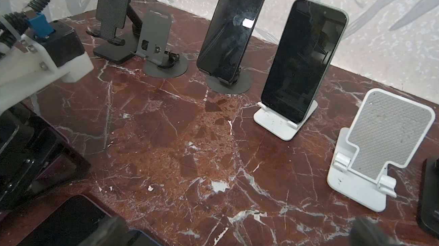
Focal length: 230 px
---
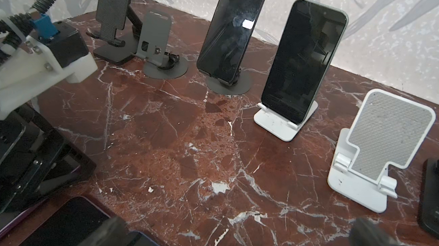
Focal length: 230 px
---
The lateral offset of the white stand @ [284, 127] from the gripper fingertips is 7 cm to the right.
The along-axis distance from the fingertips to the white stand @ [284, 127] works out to 22 cm.
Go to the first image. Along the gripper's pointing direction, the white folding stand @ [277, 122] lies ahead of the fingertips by 23 cm.
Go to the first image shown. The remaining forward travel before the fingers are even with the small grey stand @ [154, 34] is 33 cm.
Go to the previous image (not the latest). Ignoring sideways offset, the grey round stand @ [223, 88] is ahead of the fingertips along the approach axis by 30 cm.
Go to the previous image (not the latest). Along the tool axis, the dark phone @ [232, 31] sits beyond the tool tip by 30 cm.
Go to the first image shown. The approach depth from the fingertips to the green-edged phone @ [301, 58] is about 23 cm.
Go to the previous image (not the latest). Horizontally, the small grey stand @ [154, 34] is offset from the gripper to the left.
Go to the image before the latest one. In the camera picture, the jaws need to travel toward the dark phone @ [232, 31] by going up.
